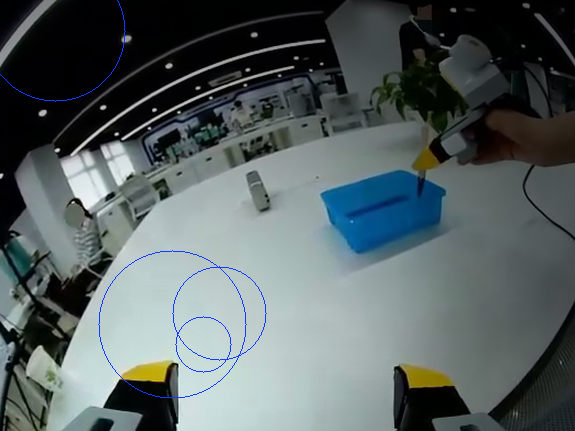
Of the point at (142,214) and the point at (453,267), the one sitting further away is the point at (142,214).
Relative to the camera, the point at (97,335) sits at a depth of 29.2 cm.
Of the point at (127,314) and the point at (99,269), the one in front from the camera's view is the point at (127,314).
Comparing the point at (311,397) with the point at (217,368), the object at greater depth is the point at (217,368).
